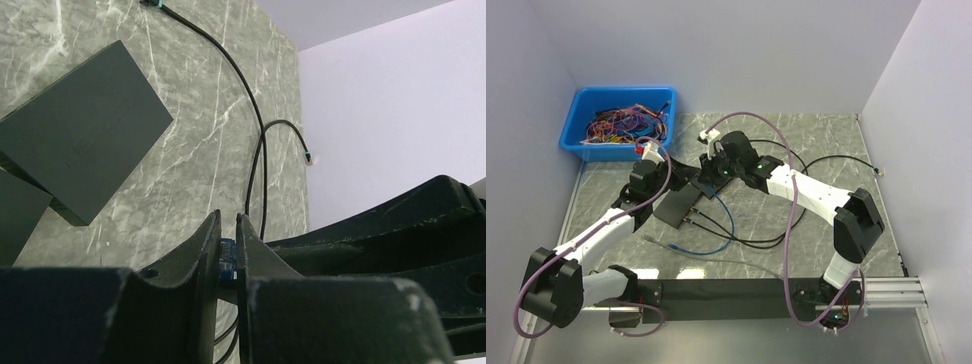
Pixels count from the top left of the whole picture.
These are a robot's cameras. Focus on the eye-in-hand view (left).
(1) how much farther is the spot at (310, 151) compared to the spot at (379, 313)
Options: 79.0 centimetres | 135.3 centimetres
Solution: 79.0 centimetres
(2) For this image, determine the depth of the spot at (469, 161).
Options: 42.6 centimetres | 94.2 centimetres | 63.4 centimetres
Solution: 63.4 centimetres
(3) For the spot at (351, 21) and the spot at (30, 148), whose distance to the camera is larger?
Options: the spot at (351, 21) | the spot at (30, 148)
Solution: the spot at (351, 21)
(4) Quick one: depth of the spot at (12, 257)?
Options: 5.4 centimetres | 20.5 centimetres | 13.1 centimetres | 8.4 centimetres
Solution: 20.5 centimetres
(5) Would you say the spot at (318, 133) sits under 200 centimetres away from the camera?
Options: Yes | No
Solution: Yes
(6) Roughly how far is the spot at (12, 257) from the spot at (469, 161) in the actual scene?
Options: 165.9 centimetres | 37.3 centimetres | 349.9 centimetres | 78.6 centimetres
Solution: 78.6 centimetres
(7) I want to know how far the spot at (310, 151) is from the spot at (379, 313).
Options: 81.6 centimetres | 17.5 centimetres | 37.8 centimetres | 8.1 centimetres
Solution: 81.6 centimetres
